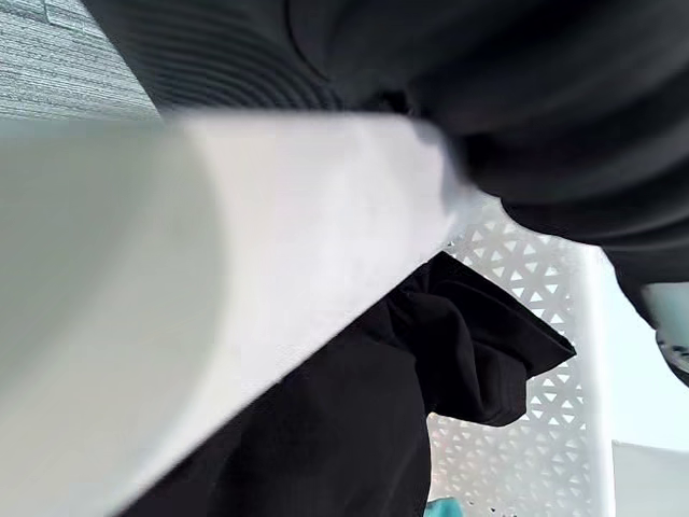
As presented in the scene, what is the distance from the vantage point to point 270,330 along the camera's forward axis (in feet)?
0.205

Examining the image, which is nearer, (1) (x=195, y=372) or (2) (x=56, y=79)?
(1) (x=195, y=372)

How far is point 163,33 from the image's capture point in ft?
0.229

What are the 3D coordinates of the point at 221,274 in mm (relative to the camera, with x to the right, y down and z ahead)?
(-21, 1, 52)

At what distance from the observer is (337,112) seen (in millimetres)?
68

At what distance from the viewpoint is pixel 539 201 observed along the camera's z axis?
64 millimetres

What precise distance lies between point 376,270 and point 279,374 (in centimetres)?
3.1

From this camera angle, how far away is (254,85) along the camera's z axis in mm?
73

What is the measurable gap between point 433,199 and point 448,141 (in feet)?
0.041

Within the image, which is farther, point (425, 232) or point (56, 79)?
point (56, 79)

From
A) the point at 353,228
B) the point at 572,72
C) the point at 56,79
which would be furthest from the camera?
the point at 56,79

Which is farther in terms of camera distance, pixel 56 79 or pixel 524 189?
pixel 56 79

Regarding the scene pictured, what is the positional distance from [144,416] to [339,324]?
0.127ft

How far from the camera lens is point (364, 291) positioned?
0.074 meters

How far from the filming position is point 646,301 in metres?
0.117

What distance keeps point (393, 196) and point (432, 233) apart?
2.0cm

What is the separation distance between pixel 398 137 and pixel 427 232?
0.026 metres

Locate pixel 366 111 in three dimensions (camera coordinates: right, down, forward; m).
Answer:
(0.003, -0.032, 0.067)

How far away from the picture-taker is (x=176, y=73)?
2.99 inches

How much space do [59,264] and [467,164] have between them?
0.251ft

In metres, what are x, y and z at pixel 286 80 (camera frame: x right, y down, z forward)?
(-0.014, -0.040, 0.069)

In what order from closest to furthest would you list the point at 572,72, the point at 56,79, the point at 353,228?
the point at 572,72, the point at 353,228, the point at 56,79

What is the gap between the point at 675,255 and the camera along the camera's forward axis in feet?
0.289
